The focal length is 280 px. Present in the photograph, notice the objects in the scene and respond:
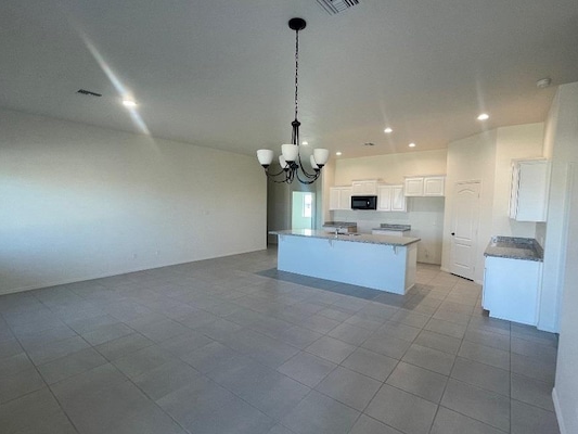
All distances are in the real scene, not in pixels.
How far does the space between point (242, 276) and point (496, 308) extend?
4.42 metres

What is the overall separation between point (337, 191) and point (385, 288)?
13.7 feet

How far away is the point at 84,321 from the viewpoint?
142 inches

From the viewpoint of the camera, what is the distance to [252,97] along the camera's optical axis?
12.5 feet

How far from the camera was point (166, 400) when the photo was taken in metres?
2.14

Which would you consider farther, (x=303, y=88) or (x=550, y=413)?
(x=303, y=88)

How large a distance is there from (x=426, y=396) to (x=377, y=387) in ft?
1.23

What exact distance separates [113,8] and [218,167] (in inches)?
224

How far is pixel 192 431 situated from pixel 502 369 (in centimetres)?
271

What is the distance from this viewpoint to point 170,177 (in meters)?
6.77

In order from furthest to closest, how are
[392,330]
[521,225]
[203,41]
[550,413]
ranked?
[521,225], [392,330], [203,41], [550,413]

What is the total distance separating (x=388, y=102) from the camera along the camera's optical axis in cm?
383

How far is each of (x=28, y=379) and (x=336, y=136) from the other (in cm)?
561

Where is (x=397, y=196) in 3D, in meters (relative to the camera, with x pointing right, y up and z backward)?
(2.90, 0.52, -7.22)

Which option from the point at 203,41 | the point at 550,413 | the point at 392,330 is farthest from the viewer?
the point at 392,330

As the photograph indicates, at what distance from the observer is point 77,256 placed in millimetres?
5415

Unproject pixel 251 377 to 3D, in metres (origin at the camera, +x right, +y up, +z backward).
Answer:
(-0.32, -1.41, -2.41)

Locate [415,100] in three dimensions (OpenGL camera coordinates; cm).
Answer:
(173, 157, -371)

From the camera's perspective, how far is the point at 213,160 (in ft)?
25.1

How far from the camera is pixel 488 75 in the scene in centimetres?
292

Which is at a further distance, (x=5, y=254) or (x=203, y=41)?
(x=5, y=254)

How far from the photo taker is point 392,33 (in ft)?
7.56

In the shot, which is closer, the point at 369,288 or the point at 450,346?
the point at 450,346
